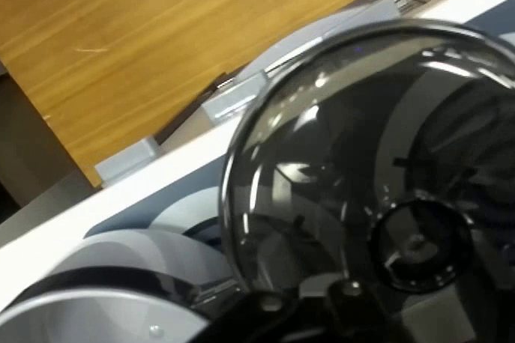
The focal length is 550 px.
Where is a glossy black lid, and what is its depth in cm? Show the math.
Position in the image: (405, 146)
Edge pixels: (405, 21), (405, 292)
Size in pixels = 292 - 21 = 271 px
Actual size ≈ 7.9 cm
Depth = focal length × actual size / size in pixels = 550 × 7.9 / 271 = 16.0 cm
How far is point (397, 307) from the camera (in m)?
0.172
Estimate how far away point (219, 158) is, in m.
0.226
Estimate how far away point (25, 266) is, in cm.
24.9
